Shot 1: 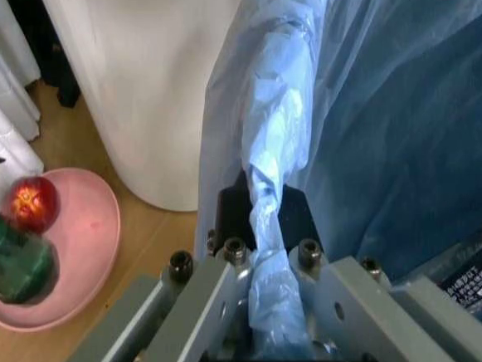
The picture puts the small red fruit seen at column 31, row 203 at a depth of 15.5 inches.
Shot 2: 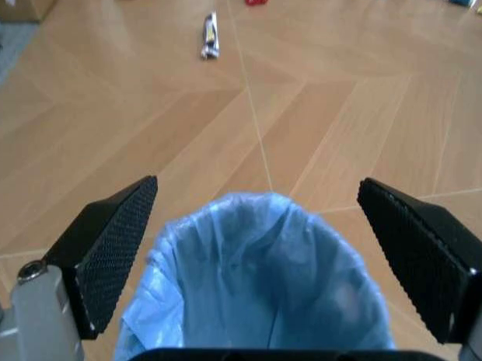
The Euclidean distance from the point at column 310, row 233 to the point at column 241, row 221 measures 3.2 inches.
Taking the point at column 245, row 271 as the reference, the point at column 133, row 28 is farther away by 26.8 inches.
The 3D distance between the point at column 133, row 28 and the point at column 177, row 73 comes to 13.0 inches.
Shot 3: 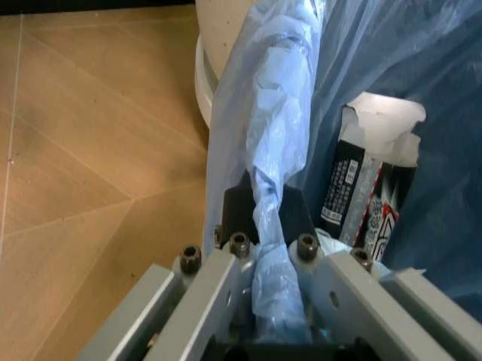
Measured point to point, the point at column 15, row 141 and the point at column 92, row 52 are 8.7 inches apart.
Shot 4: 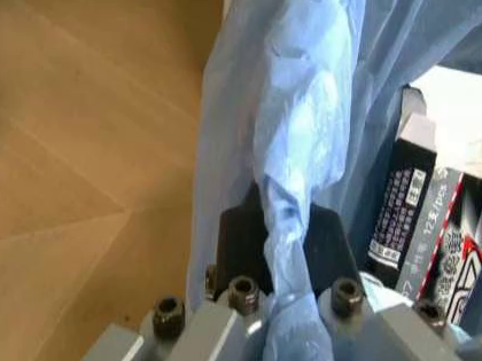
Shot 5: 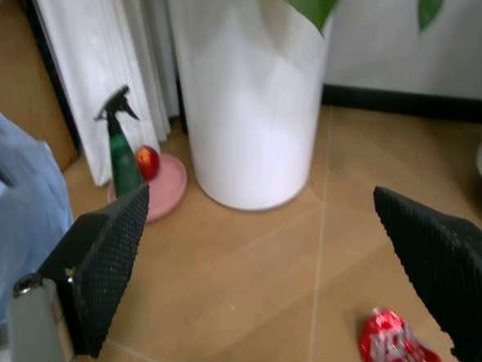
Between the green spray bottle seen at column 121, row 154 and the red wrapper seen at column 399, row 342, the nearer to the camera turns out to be the red wrapper.
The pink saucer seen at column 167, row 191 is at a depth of 28.0 inches.
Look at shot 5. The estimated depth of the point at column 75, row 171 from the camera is 32.0 inches.
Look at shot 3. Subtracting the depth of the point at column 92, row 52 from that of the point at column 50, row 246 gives -6.8 inches.
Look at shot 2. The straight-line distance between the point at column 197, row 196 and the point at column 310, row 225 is 14.5 inches.
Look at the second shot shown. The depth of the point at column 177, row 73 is 34.0 inches.
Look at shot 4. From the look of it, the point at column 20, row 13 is 23.7 inches from the camera.
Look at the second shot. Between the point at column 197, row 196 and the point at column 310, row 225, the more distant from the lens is the point at column 197, row 196.
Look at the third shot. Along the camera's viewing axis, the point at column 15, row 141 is 18.0 inches out.
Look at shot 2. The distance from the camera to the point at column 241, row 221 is 12.2 inches.
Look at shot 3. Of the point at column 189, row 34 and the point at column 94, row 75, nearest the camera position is the point at column 94, row 75.
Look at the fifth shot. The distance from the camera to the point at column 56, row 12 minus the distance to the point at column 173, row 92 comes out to -14.3 inches.
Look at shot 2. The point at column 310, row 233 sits 11.3 inches from the camera.
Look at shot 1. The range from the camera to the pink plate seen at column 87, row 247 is 17.2 inches.
